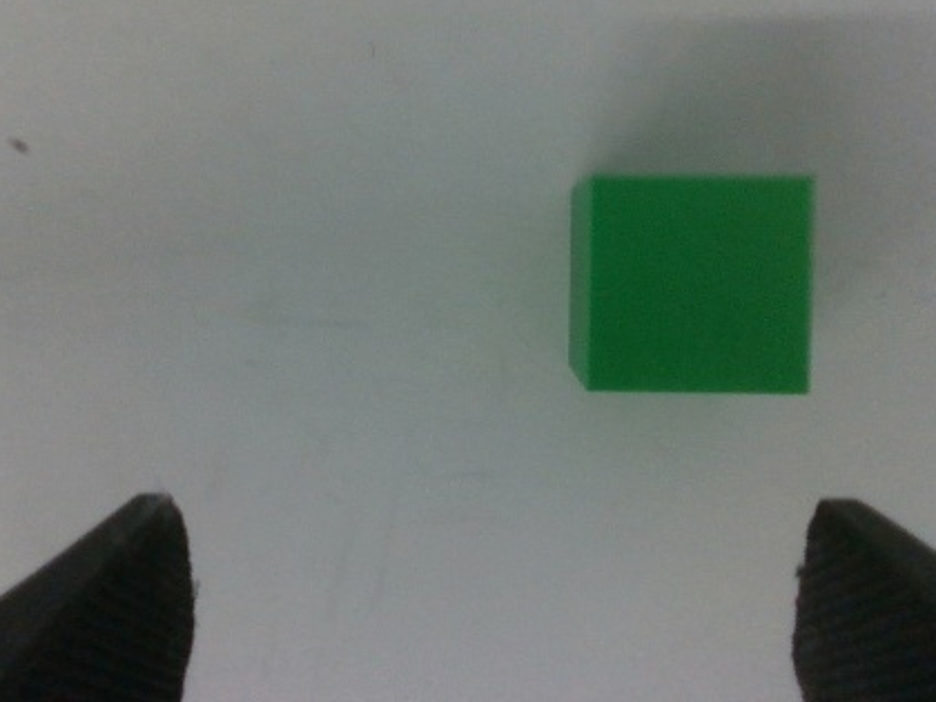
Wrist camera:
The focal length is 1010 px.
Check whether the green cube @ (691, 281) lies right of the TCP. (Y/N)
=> Y
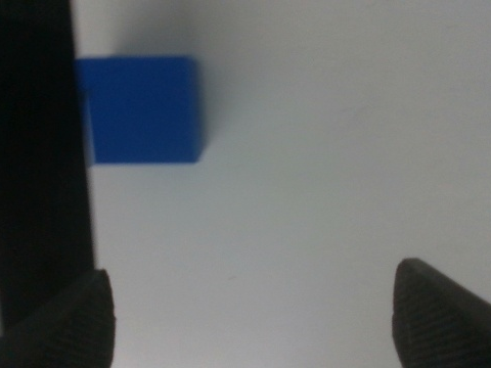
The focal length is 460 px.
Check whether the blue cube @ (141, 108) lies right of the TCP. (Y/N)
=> N
